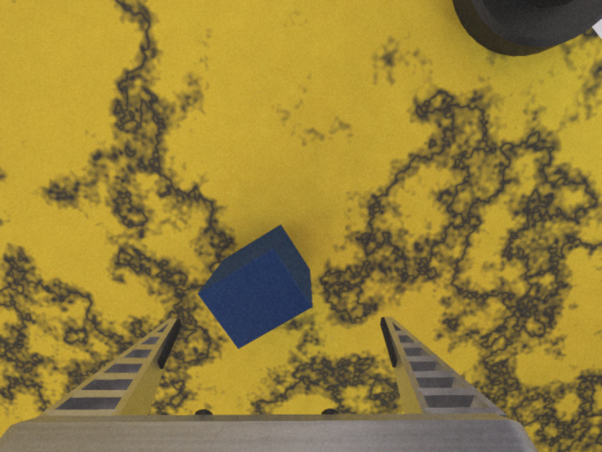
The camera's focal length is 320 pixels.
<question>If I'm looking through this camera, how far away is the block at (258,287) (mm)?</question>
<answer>164 mm</answer>
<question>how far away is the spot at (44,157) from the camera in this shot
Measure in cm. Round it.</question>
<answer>21 cm</answer>
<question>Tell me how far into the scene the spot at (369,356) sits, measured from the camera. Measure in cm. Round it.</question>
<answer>24 cm</answer>
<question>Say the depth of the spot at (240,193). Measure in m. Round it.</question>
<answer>0.21 m</answer>
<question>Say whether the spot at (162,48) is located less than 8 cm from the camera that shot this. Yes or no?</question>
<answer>No</answer>
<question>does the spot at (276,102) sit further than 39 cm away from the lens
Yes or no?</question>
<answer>No</answer>
